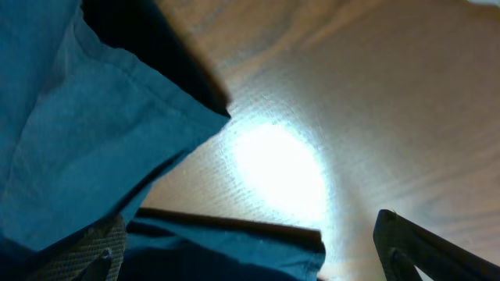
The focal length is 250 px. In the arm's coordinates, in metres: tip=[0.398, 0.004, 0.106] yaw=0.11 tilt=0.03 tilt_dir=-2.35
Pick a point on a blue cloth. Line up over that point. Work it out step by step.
Blue cloth: pixel (103, 124)
Spot straight below the gripper: (252, 118)
Error right in the picture ≈ -0.117 m
Error up in the picture ≈ -0.003 m
Picture right, in the arm's axes = (cos(yaw), sin(yaw)) = (cos(0.11), sin(0.11)) = (0.994, 0.110)
Picture up, in the arm's axes = (-sin(yaw), cos(yaw)) = (-0.110, 0.994)
Move = error right × picture right + error up × picture up = -0.117 × (0.994, 0.110) + (-0.003) × (-0.110, 0.994) = (-0.116, -0.016) m
Target = tip + move = (0.398, 0.004) + (-0.116, -0.016) = (0.282, -0.012) m
Length of the move = √((-0.116)² + (-0.016)²) = 0.117 m
Lined up to begin with (within 0.02 m)? 0.117 ≥ 0.02, so no
